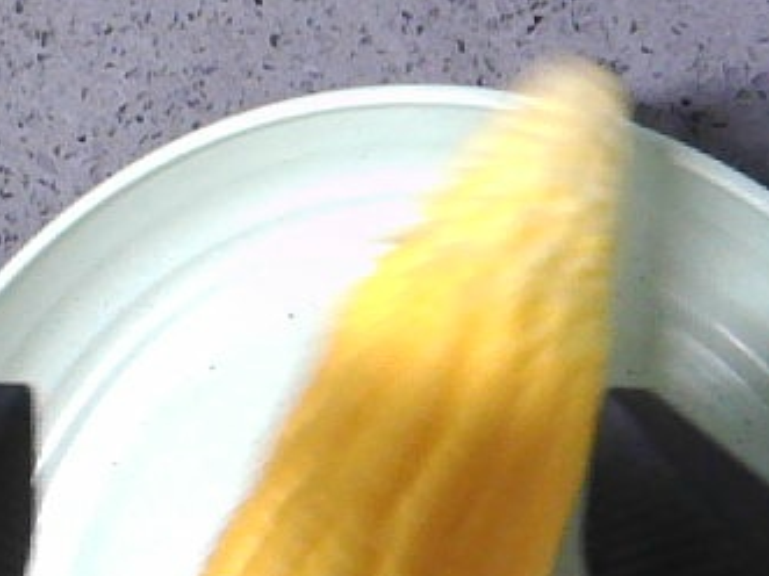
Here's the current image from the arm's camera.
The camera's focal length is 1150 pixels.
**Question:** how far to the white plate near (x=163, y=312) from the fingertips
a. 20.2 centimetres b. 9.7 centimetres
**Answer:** b

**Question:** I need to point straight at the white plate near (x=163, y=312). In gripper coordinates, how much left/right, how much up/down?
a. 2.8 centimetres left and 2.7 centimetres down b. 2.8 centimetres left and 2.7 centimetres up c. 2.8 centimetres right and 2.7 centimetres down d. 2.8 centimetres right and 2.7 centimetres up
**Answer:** a

